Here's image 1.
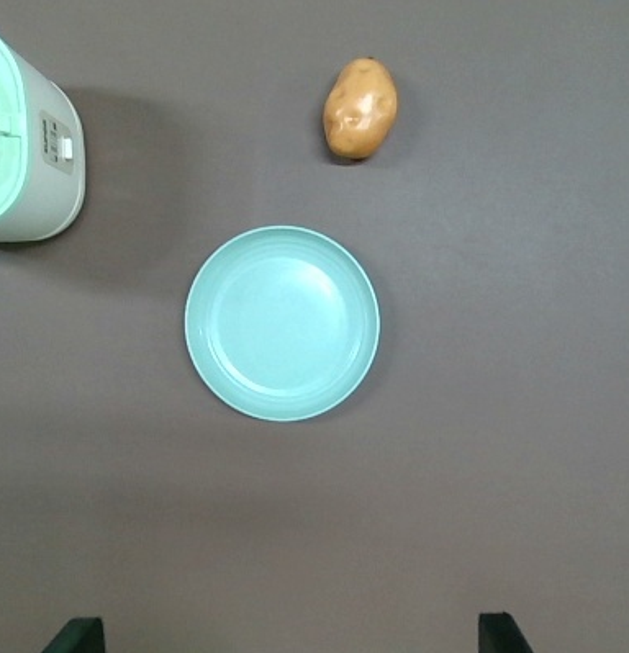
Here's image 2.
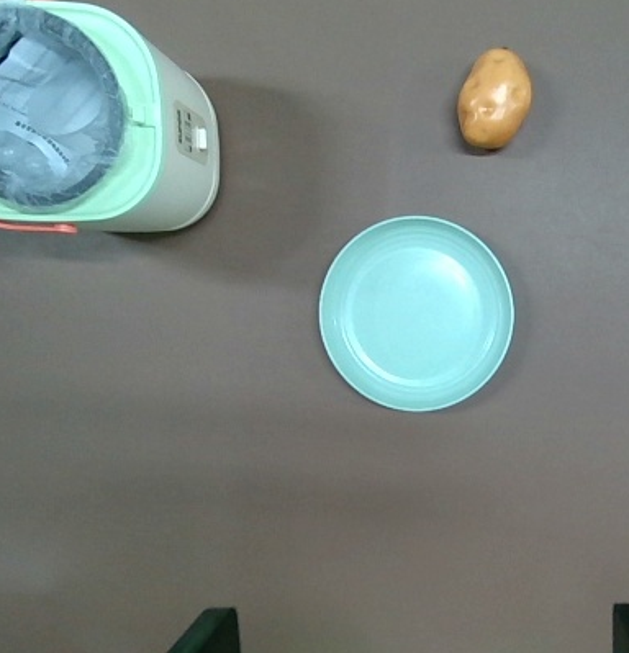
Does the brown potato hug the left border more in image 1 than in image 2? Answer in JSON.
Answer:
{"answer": "yes"}
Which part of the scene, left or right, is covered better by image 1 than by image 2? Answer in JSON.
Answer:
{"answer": "right"}
